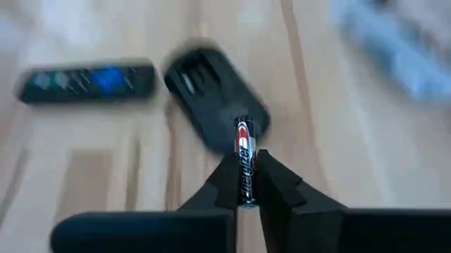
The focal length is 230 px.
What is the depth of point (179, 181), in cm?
19.6
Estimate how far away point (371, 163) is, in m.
0.191
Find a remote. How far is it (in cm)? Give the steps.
Position in the image: (110, 83)
Endpoints: (20, 88), (153, 79)
Size in the image = √((153 - 20)² + (88 - 79)²) = 133 px
True size ≈ 13.8 cm
Distance from the camera = focal length × true size / size in the image = 230 × 13.8 / 133 = 23.9 cm
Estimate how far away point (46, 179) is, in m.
0.205
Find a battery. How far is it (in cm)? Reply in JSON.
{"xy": [246, 168], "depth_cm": 9.3}
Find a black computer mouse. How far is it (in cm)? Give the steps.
Position in the image: (206, 84)
Endpoints: (188, 117), (243, 81)
Size in the image = √((243 - 188)² + (117 - 81)²) = 66 px
True size ≈ 6.1 cm
Distance from the camera = focal length × true size / size in the image = 230 × 6.1 / 66 = 21.3 cm
